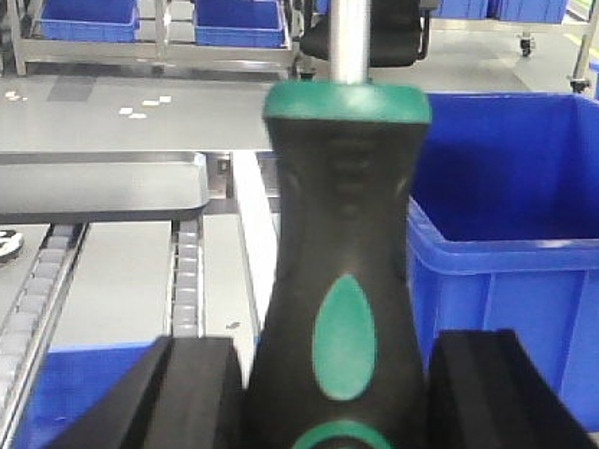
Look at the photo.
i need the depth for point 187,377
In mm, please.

Approximately 103 mm

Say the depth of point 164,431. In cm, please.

Approximately 9.3 cm

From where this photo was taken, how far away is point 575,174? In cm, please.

Approximately 88.0 cm

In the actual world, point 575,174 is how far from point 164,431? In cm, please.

Approximately 87.2 cm

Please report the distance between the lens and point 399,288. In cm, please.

Approximately 11.0 cm

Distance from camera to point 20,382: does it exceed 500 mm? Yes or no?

Yes

